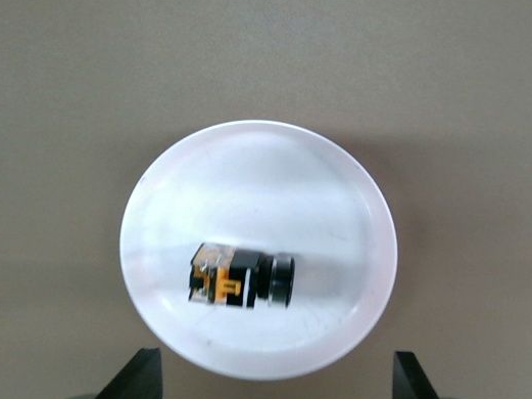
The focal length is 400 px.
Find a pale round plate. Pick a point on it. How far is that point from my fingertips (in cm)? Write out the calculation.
Where the fingertips would meet: at (280, 360), depth ≈ 16.4 cm
Pale round plate: at (269, 186), depth ≈ 26.8 cm
Ahead = object depth - fingertip depth = 26.8 - 16.4 = 10.4 cm
Right of the fingertips ≈ -1.5 cm
Down from the fingertips ≈ -8.0 cm
Total distance = sqrt(ahead^2 + right^2 + down^2) = sqrt(10.4^2 + (-1.5)^2 + (-8.0)^2) = 13.2 cm
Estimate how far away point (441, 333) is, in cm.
30.1
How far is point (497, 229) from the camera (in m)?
0.280
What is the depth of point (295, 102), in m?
0.256
